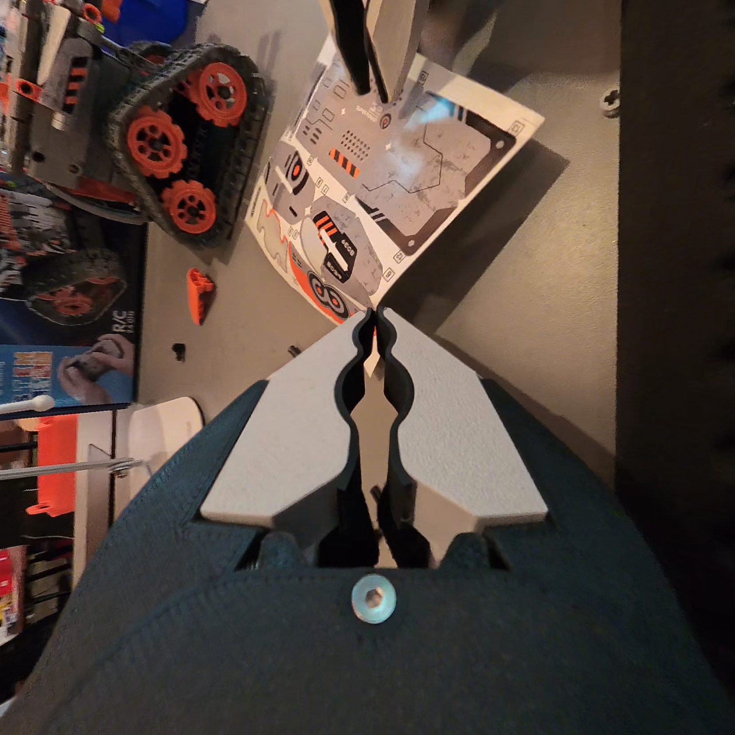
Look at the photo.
**Question:** Tell me the distance from the viewpoint to the spot at 527,245.
[A] 5.2 in
[B] 2.9 in
[C] 1.6 in
[D] 9.3 in
**Answer:** A

**Question:** How much distance separates the camera from the spot at 148,283?
[A] 4.1 in
[B] 14.7 in
[C] 9.6 in
[D] 6.3 in
**Answer:** B

**Question:** Say the depth of the spot at 273,48.
[A] 9.2 in
[B] 5.0 in
[C] 2.7 in
**Answer:** A

**Question:** Please determine how far apart the spot at 729,151 and the spot at 626,144 are.
[A] 2.4 in
[B] 1.1 in
[C] 5.1 in
**Answer:** B

**Question:** What's the depth to the spot at 729,151?
[A] 6.0 in
[B] 1.8 in
[C] 11.1 in
[D] 3.3 in
**Answer:** D

